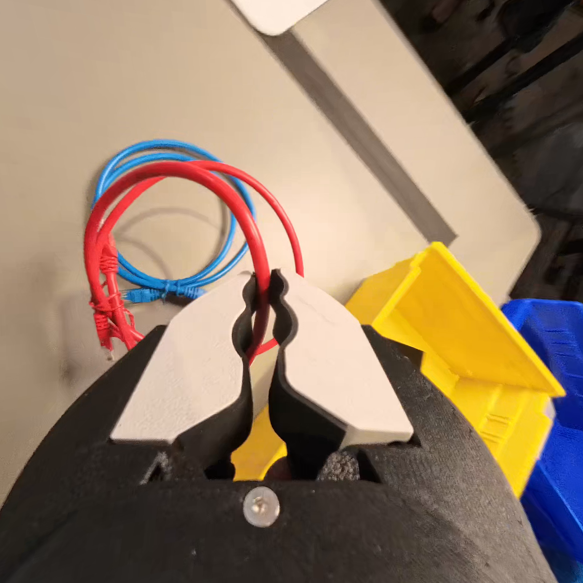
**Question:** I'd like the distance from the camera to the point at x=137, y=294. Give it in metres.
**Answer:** about 0.261 metres

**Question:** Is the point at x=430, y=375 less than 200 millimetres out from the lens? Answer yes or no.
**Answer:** no

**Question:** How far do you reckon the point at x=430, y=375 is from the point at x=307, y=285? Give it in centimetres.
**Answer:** about 34.7 centimetres

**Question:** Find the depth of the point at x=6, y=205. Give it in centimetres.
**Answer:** about 23.8 centimetres

